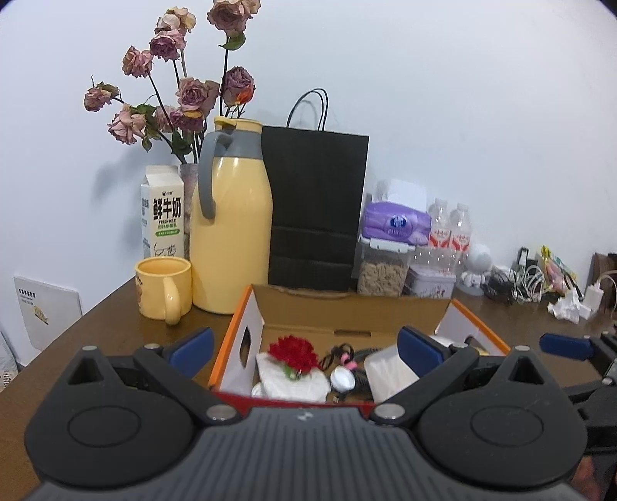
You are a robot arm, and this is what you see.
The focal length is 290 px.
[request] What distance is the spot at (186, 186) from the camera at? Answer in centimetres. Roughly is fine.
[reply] 52 cm.
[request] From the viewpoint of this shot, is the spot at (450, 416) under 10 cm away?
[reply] Yep.
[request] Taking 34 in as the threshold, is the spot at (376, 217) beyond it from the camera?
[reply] Nope.
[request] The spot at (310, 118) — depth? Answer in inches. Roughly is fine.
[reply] 24 in.
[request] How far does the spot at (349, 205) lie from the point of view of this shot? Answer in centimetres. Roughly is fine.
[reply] 56 cm.
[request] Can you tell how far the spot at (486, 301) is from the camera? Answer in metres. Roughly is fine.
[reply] 0.63 m.
